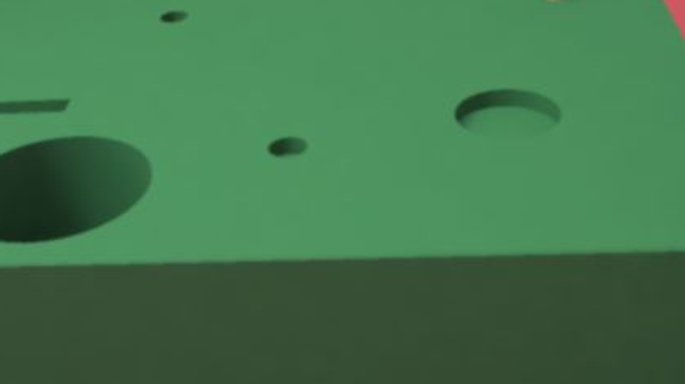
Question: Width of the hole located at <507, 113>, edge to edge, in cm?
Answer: 2 centimetres

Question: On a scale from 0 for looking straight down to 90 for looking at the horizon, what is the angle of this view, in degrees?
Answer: 58 deg

